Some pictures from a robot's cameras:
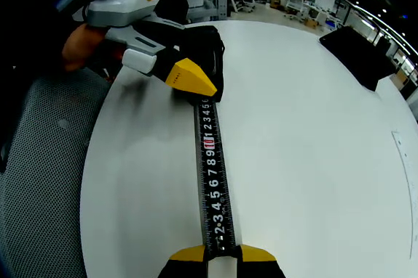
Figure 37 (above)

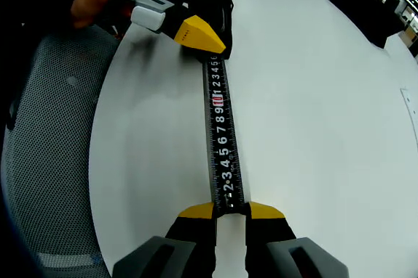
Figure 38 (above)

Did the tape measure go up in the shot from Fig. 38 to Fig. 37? no
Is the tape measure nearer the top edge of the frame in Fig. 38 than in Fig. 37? yes
